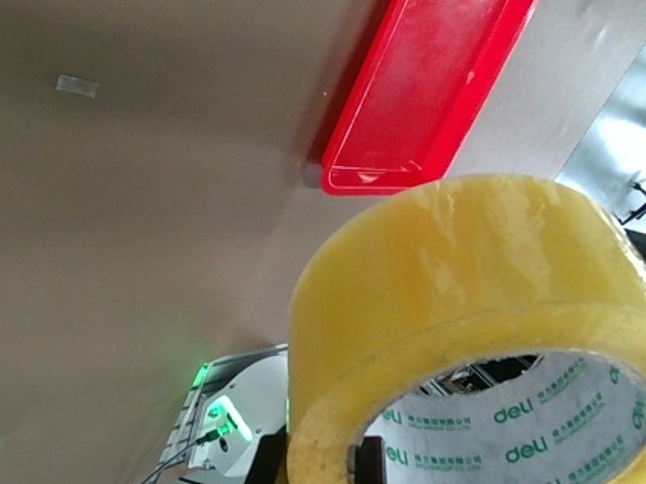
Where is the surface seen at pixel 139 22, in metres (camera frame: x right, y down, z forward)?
(-0.149, -0.180, 0.490)

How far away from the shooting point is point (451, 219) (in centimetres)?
13.8

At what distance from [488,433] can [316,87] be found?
530 mm

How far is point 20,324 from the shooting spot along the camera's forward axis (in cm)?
59.8

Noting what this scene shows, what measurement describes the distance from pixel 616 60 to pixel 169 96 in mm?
1000

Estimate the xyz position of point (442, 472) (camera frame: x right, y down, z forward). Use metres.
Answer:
(0.040, 0.077, 0.193)

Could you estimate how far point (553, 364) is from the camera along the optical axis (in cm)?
19.5

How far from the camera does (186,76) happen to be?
0.550 meters

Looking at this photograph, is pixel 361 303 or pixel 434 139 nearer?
pixel 361 303

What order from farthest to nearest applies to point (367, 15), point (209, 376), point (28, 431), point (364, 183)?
point (209, 376) > point (364, 183) > point (28, 431) > point (367, 15)

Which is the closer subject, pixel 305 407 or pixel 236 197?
pixel 305 407

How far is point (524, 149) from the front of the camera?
1.140 metres

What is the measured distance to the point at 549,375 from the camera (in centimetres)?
19.5

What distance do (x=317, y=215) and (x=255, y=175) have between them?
151mm

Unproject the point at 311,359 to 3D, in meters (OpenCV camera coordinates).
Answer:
(-0.003, 0.028, 0.140)

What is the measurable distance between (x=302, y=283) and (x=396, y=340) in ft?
0.156

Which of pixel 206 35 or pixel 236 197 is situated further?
pixel 236 197

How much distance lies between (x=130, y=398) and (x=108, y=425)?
0.160ft

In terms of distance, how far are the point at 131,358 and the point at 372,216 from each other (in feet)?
2.144

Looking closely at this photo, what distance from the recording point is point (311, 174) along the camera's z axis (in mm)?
752

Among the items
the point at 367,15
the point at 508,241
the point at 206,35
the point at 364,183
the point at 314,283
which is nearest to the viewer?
the point at 508,241

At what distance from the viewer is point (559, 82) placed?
1067mm

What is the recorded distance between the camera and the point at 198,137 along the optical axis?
1.977 ft
